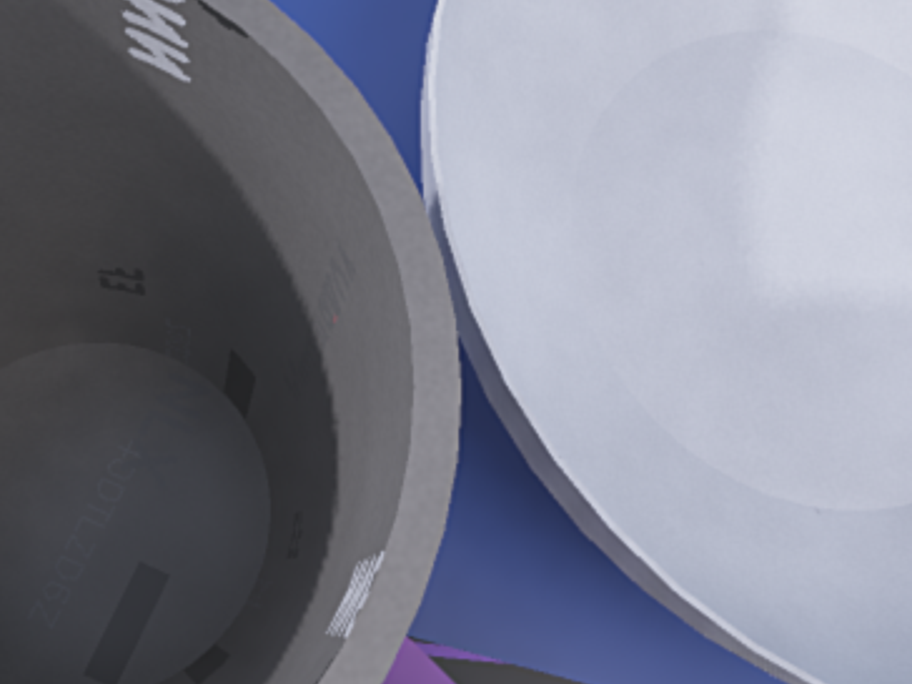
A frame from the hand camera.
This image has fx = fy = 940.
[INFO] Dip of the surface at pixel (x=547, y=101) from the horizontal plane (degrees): 29
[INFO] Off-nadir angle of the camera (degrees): 21
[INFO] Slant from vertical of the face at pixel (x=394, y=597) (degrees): 90
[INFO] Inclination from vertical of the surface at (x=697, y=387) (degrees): 90
